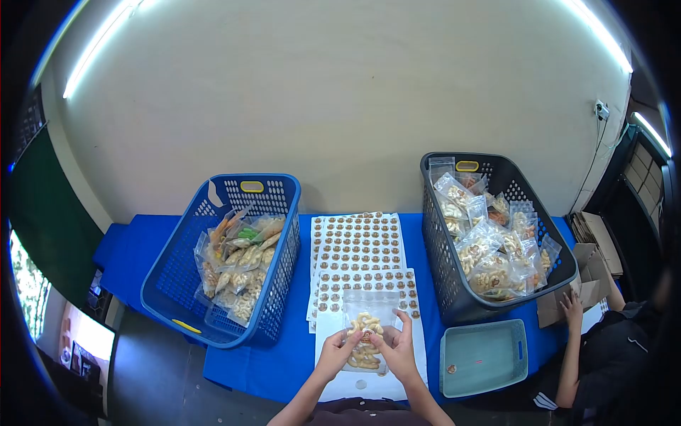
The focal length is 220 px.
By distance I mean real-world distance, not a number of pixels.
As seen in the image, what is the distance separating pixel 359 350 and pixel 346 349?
0.027 meters

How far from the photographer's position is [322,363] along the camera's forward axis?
32.2 cm

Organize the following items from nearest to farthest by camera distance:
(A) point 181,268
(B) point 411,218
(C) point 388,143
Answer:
(A) point 181,268
(C) point 388,143
(B) point 411,218

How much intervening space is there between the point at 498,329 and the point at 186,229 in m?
1.126

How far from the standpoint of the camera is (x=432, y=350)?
0.556 meters

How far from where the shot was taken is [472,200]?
1.976 feet

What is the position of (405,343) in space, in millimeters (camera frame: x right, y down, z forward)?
(104, 217, 316)

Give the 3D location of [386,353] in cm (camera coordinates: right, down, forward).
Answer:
(7.3, 23.6, 31.6)

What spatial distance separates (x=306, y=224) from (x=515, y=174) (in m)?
0.922

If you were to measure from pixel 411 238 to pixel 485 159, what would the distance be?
452 millimetres

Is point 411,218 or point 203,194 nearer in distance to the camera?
point 203,194

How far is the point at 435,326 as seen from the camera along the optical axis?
0.614m

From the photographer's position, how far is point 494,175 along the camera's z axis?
731 mm

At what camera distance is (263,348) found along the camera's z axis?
1.930 feet

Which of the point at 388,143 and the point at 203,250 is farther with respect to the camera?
the point at 388,143

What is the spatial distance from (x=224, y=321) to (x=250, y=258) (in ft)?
0.864

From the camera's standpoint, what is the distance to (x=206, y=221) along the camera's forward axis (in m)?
0.731

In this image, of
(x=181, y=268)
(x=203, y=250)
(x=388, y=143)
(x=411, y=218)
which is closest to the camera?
(x=181, y=268)

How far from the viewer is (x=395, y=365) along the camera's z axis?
29.8 centimetres

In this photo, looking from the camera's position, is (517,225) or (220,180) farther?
(220,180)

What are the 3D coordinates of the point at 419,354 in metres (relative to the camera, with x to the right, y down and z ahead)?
(0.237, 0.436, 0.555)

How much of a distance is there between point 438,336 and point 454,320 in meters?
0.088

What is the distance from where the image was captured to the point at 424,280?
2.458 ft
